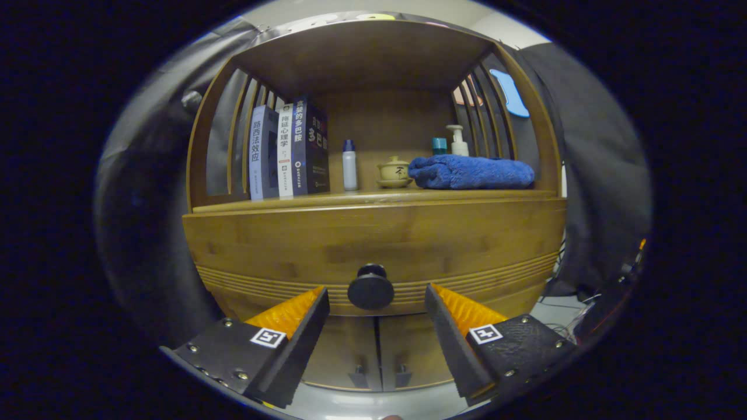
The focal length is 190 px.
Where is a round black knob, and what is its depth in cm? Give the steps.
Location: (370, 286)
Opposite edges: (348, 286), (393, 286)
Apparent span = 393 - 348 = 45 px
True span ≈ 3.7 cm
Distance from the camera = focal length × true span / apparent span = 190 × 3.7 / 45 = 15.6 cm
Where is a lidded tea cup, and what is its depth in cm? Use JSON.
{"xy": [393, 171], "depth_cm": 41.5}
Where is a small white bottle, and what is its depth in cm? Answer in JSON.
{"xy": [349, 165], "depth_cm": 42.5}
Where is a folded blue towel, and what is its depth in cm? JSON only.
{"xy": [472, 172], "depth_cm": 21.7}
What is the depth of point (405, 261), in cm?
18.4
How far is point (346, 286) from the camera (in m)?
0.189
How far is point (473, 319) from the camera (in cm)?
8.4
